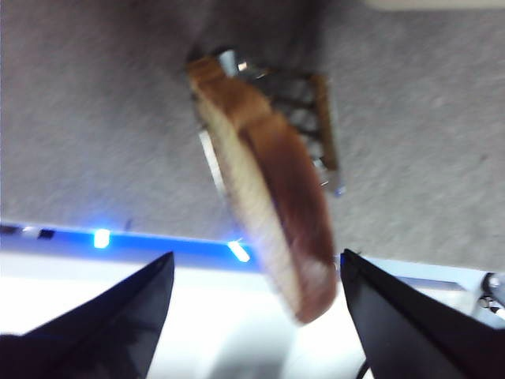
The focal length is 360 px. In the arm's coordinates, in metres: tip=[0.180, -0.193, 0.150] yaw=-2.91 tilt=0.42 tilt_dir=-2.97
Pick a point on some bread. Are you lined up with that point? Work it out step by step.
Bread: at (267, 189)
Spot straight below the gripper: (173, 163)
Offset right in the picture: about 0.013 m
Offset up in the picture: about 0.022 m, ignoring height (the point only appears below the landing spot because of the viewpoint)
Picture right, in the arm's axes = (cos(yaw), sin(yaw)) = (cos(-2.91), sin(-2.91)) = (-0.973, -0.230)
Picture up, in the arm's axes = (-sin(yaw), cos(yaw)) = (0.230, -0.973)
Move = offset right * picture right + offset up * picture up = 0.013 * (-0.973, -0.230) + 0.022 * (0.230, -0.973) = (-0.008, -0.024) m
New position = tip + move = (0.180, -0.193) + (-0.008, -0.024) = (0.172, -0.217) m
Distance to move = sqrt((-0.008)^2 + (-0.024)^2) = 0.025 m
Lined up (within 0.02 m)? 0.025 >= 0.02, so no
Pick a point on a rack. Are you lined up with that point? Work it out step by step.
Rack: at (320, 118)
Spot straight below the gripper: (173, 163)
Offset right in the picture: about 0.113 m
Offset up in the picture: about 0.022 m
Picture right, in the arm's axes = (cos(yaw), sin(yaw)) = (cos(-2.91), sin(-2.91)) = (-0.973, -0.230)
Picture up, in the arm's axes = (-sin(yaw), cos(yaw)) = (0.230, -0.973)
Move = offset right * picture right + offset up * picture up = 0.113 * (-0.973, -0.230) + 0.022 * (0.230, -0.973) = (-0.105, -0.047) m
New position = tip + move = (0.180, -0.193) + (-0.105, -0.047) = (0.075, -0.240) m
Distance to move = sqrt((-0.105)^2 + (-0.047)^2) = 0.115 m
Lined up (within 0.02 m)? 0.115 >= 0.02, so no
